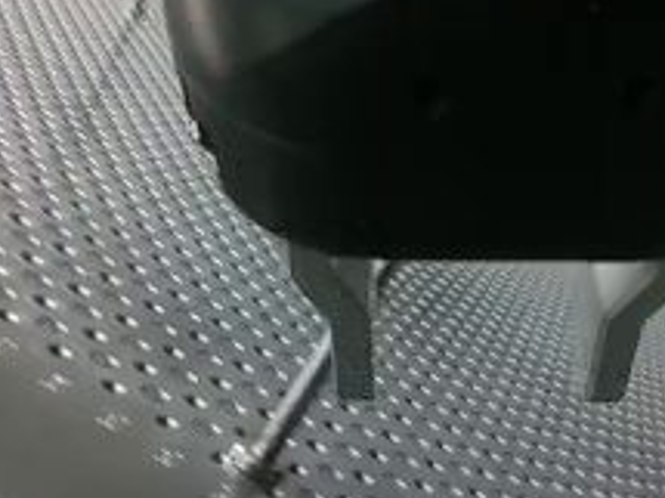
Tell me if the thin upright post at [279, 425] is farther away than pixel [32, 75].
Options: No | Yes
No

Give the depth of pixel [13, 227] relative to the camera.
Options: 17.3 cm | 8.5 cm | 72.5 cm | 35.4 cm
35.4 cm

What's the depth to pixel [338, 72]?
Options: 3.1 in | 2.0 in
3.1 in

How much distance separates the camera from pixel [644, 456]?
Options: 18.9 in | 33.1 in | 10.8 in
18.9 in

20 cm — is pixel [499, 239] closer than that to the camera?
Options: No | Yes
Yes

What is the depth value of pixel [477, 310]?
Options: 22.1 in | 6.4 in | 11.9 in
22.1 in

